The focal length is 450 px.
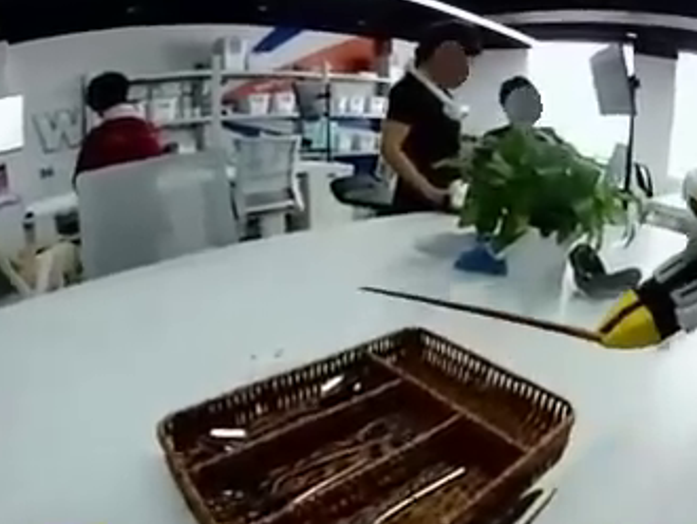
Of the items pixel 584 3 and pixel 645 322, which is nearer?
pixel 645 322

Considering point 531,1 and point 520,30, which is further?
point 520,30

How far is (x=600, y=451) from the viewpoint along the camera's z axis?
1.288 feet

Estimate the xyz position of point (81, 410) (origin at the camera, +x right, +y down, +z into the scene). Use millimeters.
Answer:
(-342, 174, 466)

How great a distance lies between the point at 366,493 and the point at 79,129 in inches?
225.00

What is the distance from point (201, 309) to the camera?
76.7 centimetres

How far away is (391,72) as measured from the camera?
615.4 cm

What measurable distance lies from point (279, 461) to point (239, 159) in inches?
114.36

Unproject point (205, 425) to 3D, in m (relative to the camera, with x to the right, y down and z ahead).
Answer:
(-0.147, 0.162, 0.414)

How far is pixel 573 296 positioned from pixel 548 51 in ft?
18.42

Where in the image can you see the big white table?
[161, 349]

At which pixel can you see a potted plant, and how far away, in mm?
(529, 186), 781 mm

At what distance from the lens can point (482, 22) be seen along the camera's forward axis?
15.947 ft

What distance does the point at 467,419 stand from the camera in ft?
1.29

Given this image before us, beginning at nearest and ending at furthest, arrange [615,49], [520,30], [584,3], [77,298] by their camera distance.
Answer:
[77,298] → [615,49] → [584,3] → [520,30]

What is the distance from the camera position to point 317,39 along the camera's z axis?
5.72 meters

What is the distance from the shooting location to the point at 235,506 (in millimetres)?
335

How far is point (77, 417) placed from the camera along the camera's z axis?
45.4 centimetres

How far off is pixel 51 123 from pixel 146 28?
5.387ft
